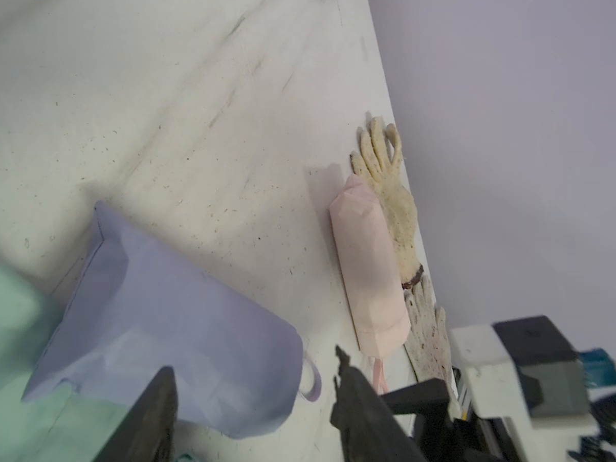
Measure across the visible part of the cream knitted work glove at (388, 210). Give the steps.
Actual span ≈ 22.4 cm
Endpoints: (367, 115), (406, 286)
Span in the image = √((406 - 367)² + (286 - 115)²) = 175 px
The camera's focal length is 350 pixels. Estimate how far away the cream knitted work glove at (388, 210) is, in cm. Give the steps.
Distance = focal length · actual span / span in the image = 350 · 22.4 / 175 = 44.8 cm
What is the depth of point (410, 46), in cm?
55.6
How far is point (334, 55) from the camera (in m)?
0.420
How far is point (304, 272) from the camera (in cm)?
32.6
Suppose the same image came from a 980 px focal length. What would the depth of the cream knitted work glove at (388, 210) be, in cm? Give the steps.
Distance = focal length · actual span / span in the image = 980 · 22.4 / 175 = 125.4 cm
